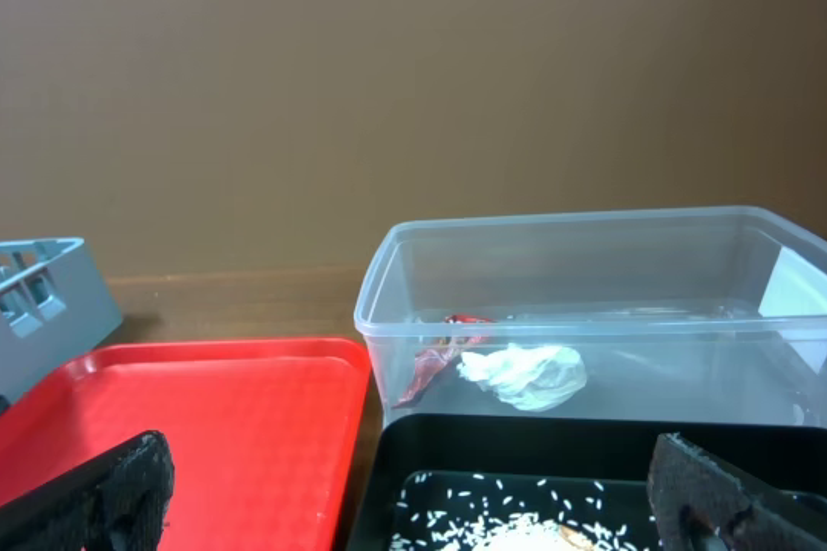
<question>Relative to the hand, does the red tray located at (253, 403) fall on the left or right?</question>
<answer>From what I can see, left.</answer>
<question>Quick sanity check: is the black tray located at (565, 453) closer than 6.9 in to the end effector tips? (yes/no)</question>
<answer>no</answer>
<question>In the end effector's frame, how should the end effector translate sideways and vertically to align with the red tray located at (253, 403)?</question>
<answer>In the gripper frame, pointing the fingers straight at the red tray located at (253, 403) calls for a shift of 130 mm to the left and 194 mm down.</answer>
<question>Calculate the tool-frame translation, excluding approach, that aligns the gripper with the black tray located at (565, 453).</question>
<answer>You'd move 95 mm to the right and 155 mm down.</answer>
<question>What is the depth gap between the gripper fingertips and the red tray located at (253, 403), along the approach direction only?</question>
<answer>Roughly 254 mm.</answer>
